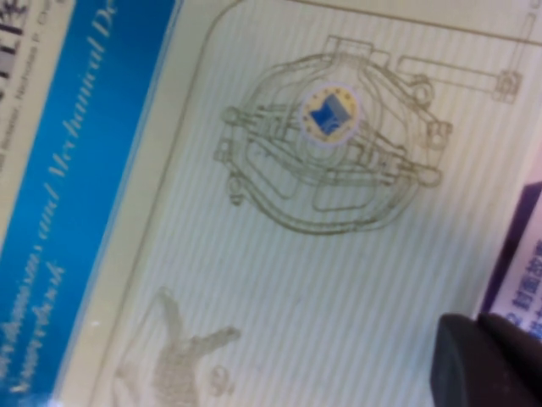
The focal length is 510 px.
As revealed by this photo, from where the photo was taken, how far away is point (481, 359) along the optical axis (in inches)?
3.66

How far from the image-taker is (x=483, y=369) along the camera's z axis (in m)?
0.090

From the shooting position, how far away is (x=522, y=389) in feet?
0.275

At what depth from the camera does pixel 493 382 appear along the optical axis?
3.37 inches
